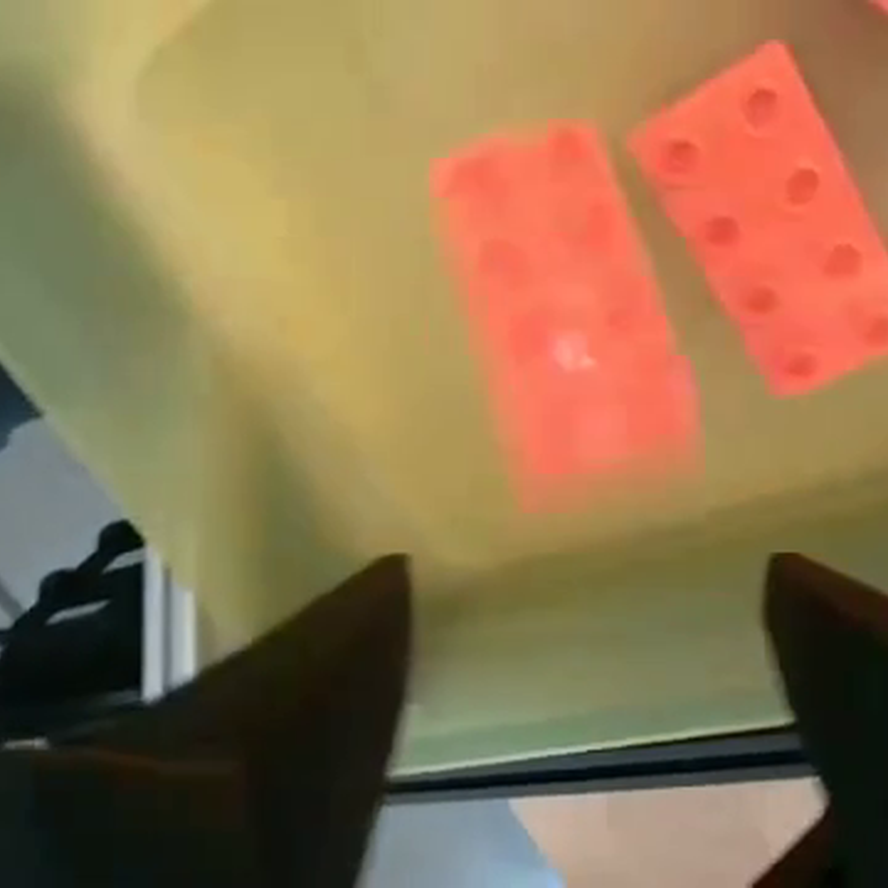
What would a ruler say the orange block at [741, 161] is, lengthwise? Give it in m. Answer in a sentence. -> Taking its longest dimension, the orange block at [741, 161] measures about 0.064 m.
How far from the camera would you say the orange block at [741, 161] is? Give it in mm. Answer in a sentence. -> The camera sees the orange block at [741, 161] at a depth of 154 mm.
